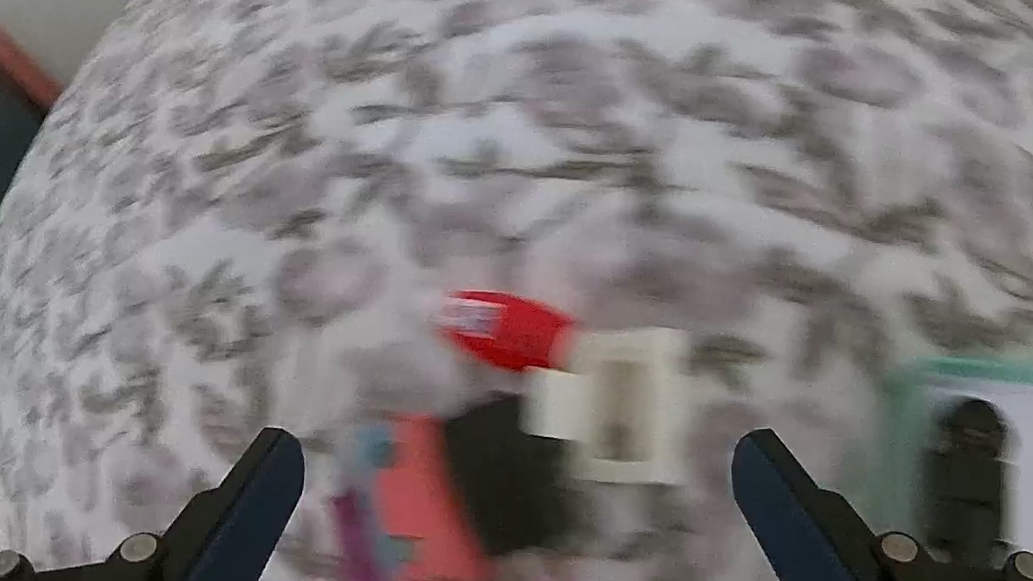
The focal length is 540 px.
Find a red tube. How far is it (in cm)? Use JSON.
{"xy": [517, 330], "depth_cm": 19.9}
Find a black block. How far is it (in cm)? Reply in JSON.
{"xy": [517, 480], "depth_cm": 16.3}
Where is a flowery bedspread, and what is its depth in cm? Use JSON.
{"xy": [428, 100], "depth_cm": 28.1}
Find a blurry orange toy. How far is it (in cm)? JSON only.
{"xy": [425, 513], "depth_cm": 17.9}
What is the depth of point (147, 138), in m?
0.38
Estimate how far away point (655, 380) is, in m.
0.17
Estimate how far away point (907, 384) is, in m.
0.14
